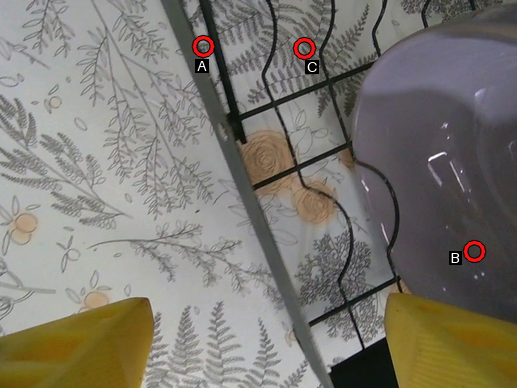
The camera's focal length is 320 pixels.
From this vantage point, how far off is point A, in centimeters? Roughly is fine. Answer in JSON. {"result_cm": 18}
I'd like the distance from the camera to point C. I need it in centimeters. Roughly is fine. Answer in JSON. {"result_cm": 20}
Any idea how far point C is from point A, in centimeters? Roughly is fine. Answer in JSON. {"result_cm": 6}
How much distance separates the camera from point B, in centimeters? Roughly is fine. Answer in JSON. {"result_cm": 16}
